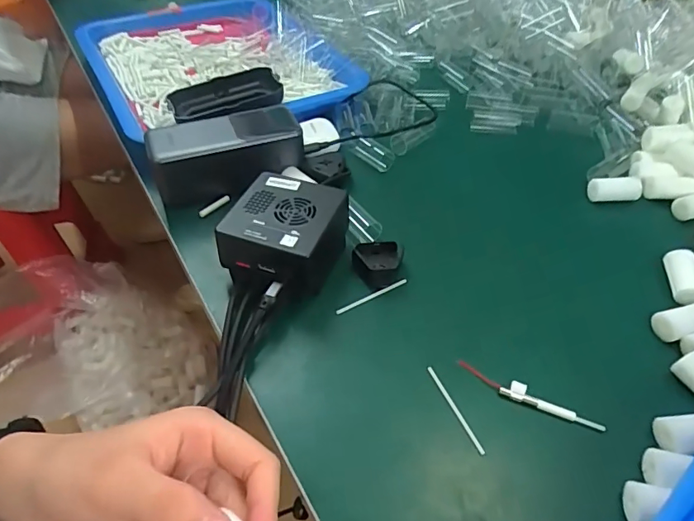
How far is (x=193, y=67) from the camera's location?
0.58m

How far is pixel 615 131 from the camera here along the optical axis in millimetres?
525

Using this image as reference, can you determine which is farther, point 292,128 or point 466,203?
point 466,203

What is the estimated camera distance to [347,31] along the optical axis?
0.65 m

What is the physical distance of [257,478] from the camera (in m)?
0.21

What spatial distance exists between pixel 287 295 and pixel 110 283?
747 mm

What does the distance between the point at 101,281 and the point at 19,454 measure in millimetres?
804

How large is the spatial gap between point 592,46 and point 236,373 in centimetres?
53.0

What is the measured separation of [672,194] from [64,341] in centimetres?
107.7

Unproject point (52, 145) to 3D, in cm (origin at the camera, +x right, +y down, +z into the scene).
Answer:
(-51.9, -20.3, 84.3)

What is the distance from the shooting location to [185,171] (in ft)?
1.31

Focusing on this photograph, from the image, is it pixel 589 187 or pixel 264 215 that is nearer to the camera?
pixel 264 215

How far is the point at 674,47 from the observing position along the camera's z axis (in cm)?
54.8

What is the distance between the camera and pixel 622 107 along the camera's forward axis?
1.686 feet

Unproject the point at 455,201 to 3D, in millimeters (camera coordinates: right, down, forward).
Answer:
(107, -58, 472)

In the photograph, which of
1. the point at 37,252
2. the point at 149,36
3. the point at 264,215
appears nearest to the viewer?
the point at 264,215

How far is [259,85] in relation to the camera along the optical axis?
49.7 cm

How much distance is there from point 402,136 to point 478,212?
0.11 meters

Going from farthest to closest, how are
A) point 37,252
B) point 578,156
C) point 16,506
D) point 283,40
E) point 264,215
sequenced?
1. point 37,252
2. point 283,40
3. point 578,156
4. point 264,215
5. point 16,506

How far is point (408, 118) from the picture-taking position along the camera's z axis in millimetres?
545

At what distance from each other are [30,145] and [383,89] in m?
0.66

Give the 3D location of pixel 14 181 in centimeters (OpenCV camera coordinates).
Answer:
(-56.5, -13.4, 81.3)

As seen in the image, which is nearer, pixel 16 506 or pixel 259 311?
pixel 16 506
